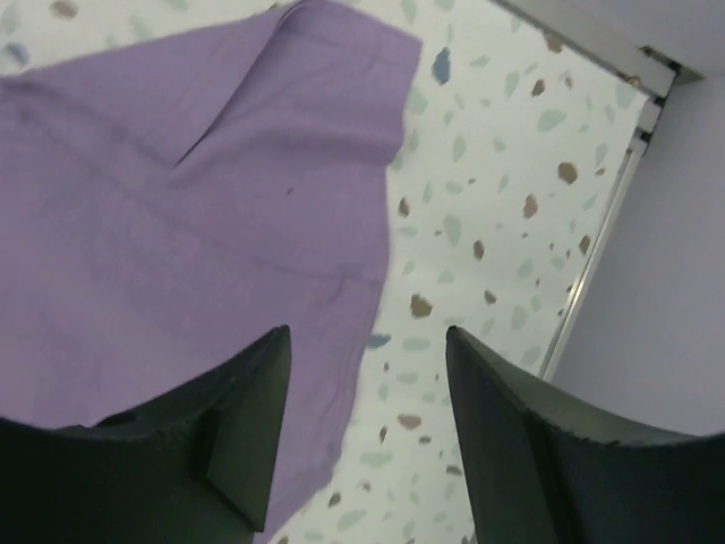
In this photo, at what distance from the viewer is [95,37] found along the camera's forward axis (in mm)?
223

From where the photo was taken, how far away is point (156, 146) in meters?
0.242

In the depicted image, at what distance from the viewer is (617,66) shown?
1.113ft

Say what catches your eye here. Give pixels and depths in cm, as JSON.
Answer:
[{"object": "metal rail", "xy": [593, 262], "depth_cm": 37.6}]

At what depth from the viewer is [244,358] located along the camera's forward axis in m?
0.110

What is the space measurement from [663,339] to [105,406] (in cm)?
38.5

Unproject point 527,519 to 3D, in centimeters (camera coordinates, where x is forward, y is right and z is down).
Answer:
(7.2, 2.6, 4.0)

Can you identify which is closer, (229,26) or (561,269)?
(229,26)

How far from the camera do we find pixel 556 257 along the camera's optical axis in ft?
1.123

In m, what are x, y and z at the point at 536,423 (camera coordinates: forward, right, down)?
(0.069, 0.026, 0.022)

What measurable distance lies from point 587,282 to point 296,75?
11.19 inches

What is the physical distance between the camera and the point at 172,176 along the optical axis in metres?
0.248

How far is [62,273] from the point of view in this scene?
0.794 feet

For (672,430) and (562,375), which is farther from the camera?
(562,375)

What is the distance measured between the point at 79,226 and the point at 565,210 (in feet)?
1.051

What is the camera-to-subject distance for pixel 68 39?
22.0 centimetres

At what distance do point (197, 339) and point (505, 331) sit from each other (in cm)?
22.2

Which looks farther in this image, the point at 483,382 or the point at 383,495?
the point at 383,495
